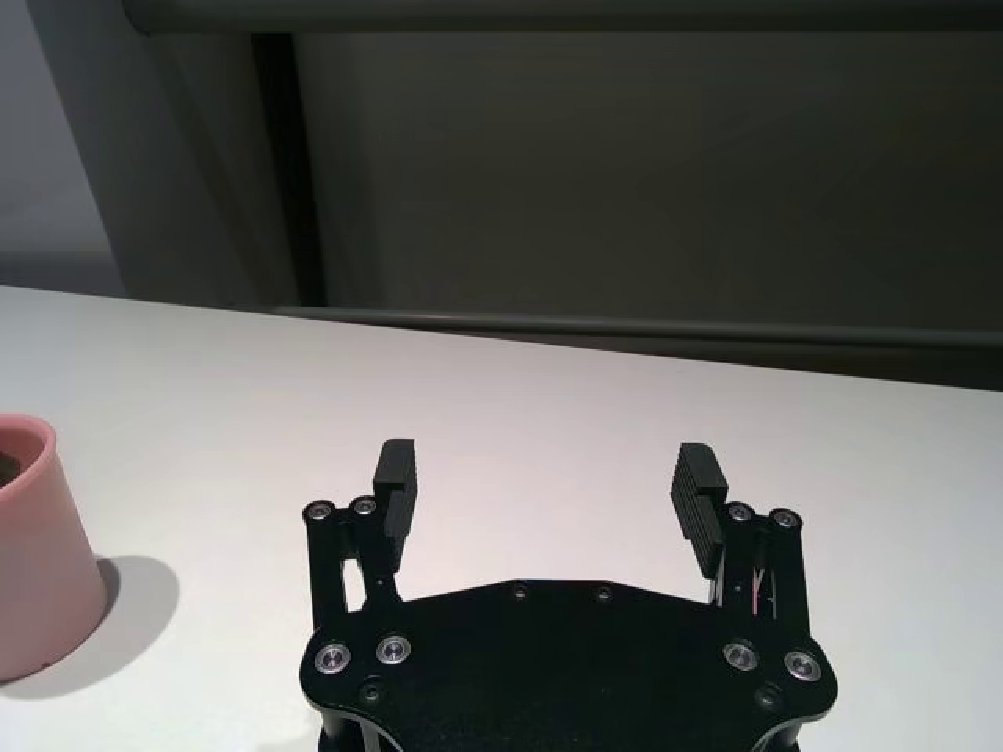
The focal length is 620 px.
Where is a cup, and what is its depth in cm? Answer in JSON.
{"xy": [54, 596], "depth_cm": 23.2}
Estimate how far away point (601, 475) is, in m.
0.338
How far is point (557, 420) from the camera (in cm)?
38.4
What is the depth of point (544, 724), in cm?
9.3
